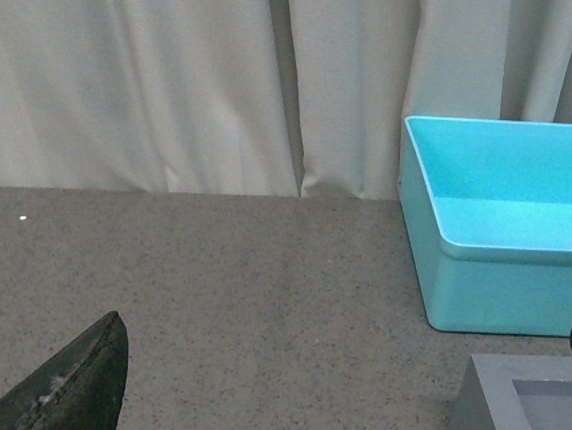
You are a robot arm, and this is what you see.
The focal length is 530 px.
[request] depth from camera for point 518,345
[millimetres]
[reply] 453
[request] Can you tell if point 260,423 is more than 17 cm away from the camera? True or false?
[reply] True.
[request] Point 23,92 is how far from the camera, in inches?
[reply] 23.2
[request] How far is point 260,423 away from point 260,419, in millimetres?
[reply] 3
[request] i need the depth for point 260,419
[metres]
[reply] 0.388
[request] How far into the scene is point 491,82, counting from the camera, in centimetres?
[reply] 57.2
